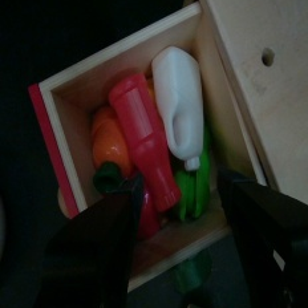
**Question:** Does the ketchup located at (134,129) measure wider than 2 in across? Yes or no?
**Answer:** No

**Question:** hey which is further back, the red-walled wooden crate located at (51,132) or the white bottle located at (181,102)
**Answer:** The white bottle is deeper.

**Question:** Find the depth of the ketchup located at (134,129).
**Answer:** 0.144 m, roughly.

